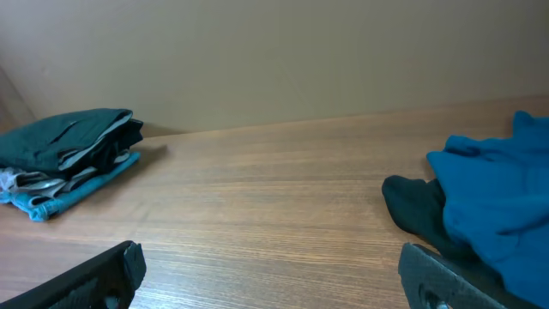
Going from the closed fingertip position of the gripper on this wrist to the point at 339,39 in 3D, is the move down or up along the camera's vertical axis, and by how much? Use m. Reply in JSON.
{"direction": "up", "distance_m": 0.247}

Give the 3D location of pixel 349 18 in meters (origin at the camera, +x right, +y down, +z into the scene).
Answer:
(0.138, -0.241, 0.494)

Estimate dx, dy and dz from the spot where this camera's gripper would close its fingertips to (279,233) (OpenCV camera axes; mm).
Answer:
(9, 66, 259)

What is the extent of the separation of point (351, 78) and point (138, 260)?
535 mm

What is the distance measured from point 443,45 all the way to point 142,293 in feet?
1.939

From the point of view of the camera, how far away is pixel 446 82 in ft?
1.678

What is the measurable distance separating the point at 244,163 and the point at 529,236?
15.94 inches

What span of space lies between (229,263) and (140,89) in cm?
55.8

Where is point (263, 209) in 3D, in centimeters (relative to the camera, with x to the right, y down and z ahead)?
(-1.2, 8.0, 40.2)

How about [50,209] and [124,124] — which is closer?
[50,209]

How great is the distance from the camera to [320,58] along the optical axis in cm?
54.7

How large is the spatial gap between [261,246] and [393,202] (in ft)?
0.543

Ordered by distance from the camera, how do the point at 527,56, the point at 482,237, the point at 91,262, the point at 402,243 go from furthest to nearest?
1. the point at 527,56
2. the point at 402,243
3. the point at 482,237
4. the point at 91,262

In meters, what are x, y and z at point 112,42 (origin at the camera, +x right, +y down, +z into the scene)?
(-0.377, -0.263, 0.653)

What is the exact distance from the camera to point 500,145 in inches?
14.38

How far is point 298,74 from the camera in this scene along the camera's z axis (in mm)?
577

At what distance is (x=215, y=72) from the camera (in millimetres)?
625

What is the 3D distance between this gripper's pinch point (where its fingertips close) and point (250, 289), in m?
0.227

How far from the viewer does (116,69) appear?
0.694 m

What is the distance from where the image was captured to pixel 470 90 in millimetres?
508

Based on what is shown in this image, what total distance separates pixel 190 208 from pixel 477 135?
18.30 inches

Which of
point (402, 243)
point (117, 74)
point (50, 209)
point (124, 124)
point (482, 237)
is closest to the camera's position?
point (482, 237)

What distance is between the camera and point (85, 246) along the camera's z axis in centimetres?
42.5

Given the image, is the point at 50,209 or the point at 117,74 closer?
the point at 50,209

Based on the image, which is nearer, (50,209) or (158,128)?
(50,209)

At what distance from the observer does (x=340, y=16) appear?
49.6 centimetres

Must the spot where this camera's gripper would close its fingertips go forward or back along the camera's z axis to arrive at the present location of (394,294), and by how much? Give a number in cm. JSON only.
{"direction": "forward", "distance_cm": 15.8}
